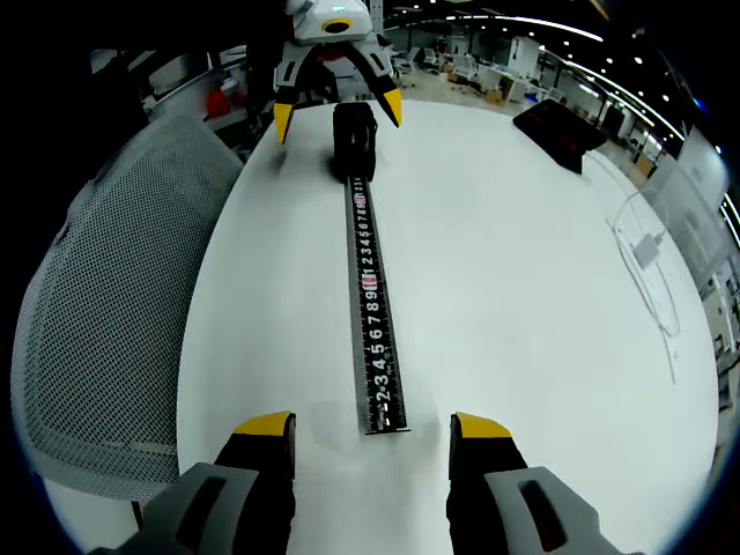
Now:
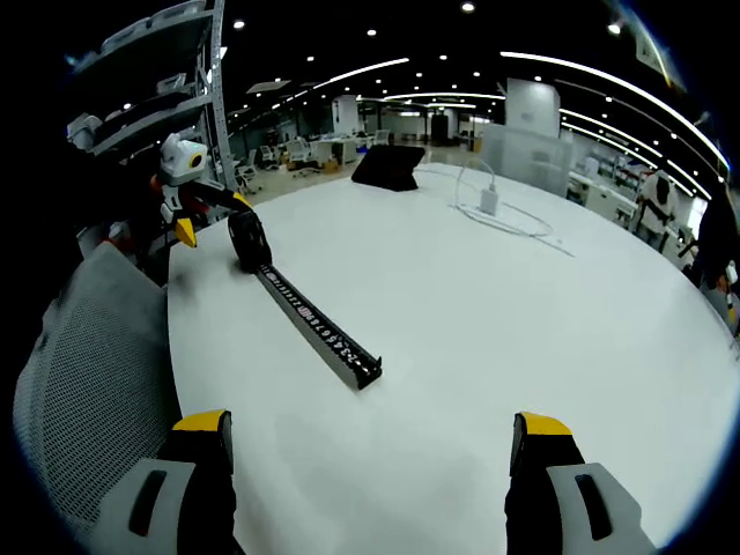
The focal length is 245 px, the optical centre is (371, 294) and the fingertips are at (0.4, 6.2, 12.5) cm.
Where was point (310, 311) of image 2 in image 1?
[375, 282]
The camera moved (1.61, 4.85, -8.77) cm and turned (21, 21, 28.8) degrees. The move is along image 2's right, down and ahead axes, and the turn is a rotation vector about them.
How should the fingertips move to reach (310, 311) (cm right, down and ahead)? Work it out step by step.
In image 1: (375, 282)
Lens distortion: small
With the camera's turn undone = (375, 282) rotated by (-21, -21, -28.8) degrees = (300, 398)
Disparity in y = 398 - 311 = 87 px
Pixels from centre = 398 - 294 = 104 px
Depth = (focal length * move down - pixels from centre * move ahead) / disparity = (245 * 4.85 - 104 * (-8.77)) / 87 = (1188.25 - (-912.08)) / 87 = 2100.33 / 87 = 24.1 cm
Right of the camera = (x - centre x) * depth / focal length = (310 - 371) * 24.1 / 245 = -6.0 cm
Down from the camera = (y - centre y) * depth / focal length = (311 - 294) * 24.1 / 245 = 1.7 cm
Offset = (right, down, depth) - fingertips = (-6.0, 1.7, 24.1) - (0.4, 6.2, 12.5) = (-6.4, -4.5, 11.6) cm
Would the fingertips close on that exact spot? no
